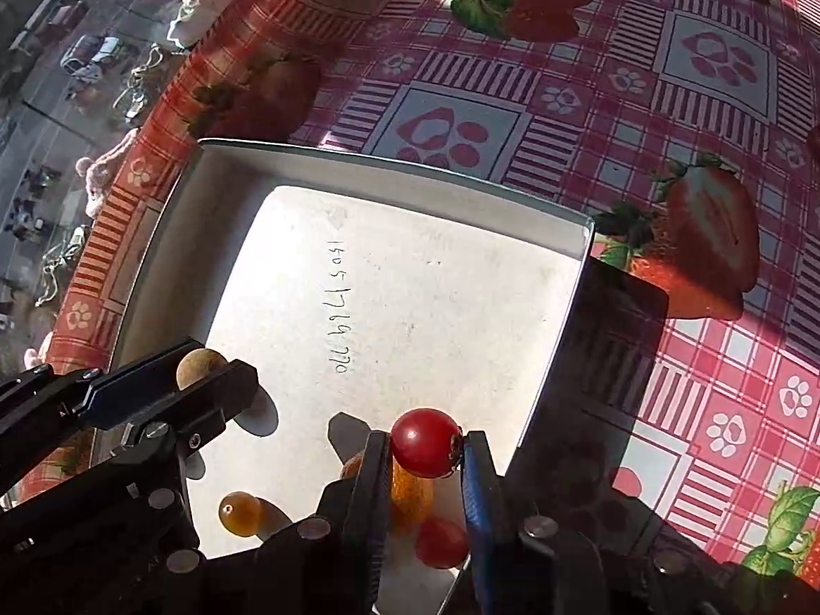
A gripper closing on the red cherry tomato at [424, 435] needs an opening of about 0.8 inches.
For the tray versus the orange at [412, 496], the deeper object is the tray.
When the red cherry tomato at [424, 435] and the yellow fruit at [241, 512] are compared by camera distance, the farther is the yellow fruit.
